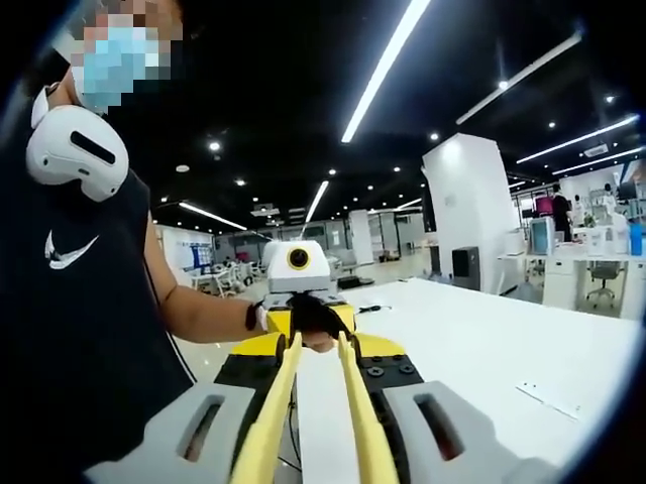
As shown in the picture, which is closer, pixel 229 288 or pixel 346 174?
pixel 346 174

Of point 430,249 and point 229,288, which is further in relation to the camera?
point 229,288

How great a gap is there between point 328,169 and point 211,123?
2304mm

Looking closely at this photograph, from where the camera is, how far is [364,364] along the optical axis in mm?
74

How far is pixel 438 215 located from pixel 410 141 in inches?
51.05

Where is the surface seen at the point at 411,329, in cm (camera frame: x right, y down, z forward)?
(43.6, 41.3, 89.4)

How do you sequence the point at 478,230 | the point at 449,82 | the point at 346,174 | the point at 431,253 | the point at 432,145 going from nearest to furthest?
the point at 449,82
the point at 478,230
the point at 432,145
the point at 431,253
the point at 346,174

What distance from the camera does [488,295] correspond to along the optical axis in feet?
3.240

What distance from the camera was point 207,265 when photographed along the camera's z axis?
5298 mm

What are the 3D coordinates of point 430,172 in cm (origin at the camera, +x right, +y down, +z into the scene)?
(189.4, -120.0, 316.7)

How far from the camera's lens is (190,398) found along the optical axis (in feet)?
0.153

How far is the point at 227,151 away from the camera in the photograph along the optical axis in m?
2.795

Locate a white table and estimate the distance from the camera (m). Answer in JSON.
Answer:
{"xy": [485, 353], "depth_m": 0.507}

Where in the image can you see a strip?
[550,398]

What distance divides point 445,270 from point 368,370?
11.961 feet

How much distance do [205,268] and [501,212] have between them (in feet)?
21.725

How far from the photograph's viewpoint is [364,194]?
4950 mm

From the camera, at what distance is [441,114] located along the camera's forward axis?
218.2 cm

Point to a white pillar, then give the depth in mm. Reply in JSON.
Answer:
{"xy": [469, 217], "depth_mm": 2445}

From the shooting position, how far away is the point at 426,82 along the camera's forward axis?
1.629 metres
